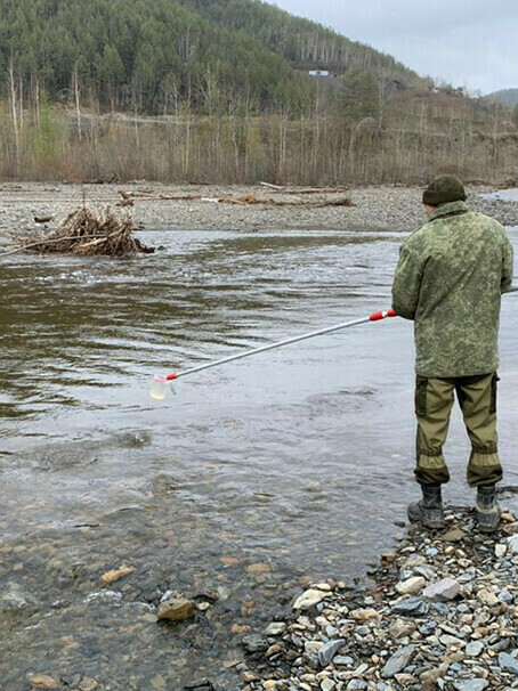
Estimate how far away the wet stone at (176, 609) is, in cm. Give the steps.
Edges: (156, 612), (196, 607)
Actual size: about 23.0 cm
Size in pixels = sqrt((196 - 156)^2 + (612 - 607)^2) = 40 px
Focal length: about 750 px
Depth = focal length * actual size / size in pixels = 750 * 23.0 / 40 = 431.2 cm
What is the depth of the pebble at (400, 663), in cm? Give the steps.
Edges: (413, 645), (384, 677)
Actual size: about 21.8 cm
Size in pixels = sqrt((413 - 384)^2 + (677 - 645)^2) = 43 px
Depth = focal length * actual size / size in pixels = 750 * 21.8 / 43 = 380.2 cm
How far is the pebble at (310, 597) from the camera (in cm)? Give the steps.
Edges: (294, 609), (322, 590)
Actual size: about 19.9 cm
Size in pixels = sqrt((322 - 294)^2 + (609 - 590)^2) = 34 px
Depth = focal length * actual size / size in pixels = 750 * 19.9 / 34 = 439.0 cm
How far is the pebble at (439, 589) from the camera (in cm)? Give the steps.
Edges: (424, 597), (458, 581)
Actual size: about 21.9 cm
Size in pixels = sqrt((458 - 424)^2 + (597 - 581)^2) = 38 px
Depth = focal length * actual size / size in pixels = 750 * 21.9 / 38 = 432.2 cm
